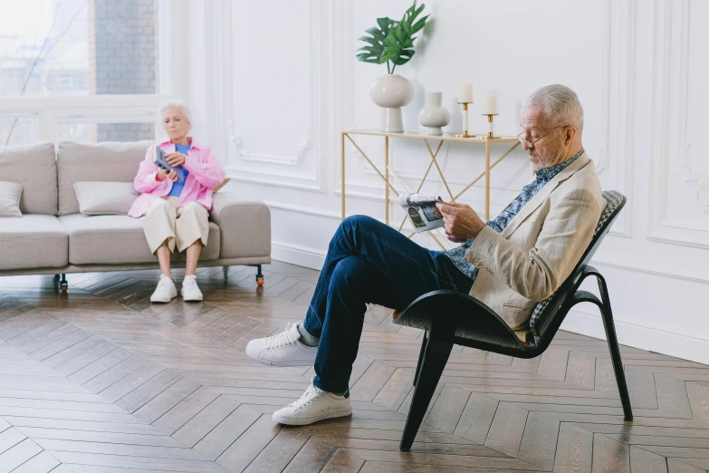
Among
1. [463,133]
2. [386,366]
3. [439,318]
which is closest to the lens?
[439,318]

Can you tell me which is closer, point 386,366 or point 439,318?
point 439,318

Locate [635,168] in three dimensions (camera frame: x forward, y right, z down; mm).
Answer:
(3816, 1246, -304)

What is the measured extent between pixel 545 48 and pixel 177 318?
2244 millimetres

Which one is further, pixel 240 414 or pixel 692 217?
pixel 692 217

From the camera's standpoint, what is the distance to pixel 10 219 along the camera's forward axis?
479 centimetres

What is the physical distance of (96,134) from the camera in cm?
636

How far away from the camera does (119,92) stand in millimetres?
6391

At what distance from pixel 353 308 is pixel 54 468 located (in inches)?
40.9

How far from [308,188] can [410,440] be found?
3.05 m

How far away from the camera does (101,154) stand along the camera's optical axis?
17.3 feet

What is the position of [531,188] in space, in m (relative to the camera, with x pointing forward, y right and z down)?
(2.88, 0.59, -0.16)

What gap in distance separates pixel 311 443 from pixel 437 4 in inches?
106

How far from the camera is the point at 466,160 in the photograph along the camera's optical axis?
15.0 ft

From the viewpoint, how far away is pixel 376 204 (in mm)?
5133

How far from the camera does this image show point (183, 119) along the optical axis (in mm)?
5102

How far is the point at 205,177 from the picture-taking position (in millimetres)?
4984

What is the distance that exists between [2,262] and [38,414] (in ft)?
5.72

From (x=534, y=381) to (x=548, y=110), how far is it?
122 cm

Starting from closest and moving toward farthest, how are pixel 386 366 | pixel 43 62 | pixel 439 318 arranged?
pixel 439 318 → pixel 386 366 → pixel 43 62

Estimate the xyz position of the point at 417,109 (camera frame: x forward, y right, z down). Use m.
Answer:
(4.83, 0.36, -0.72)

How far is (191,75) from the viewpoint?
21.1ft

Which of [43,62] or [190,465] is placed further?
[43,62]
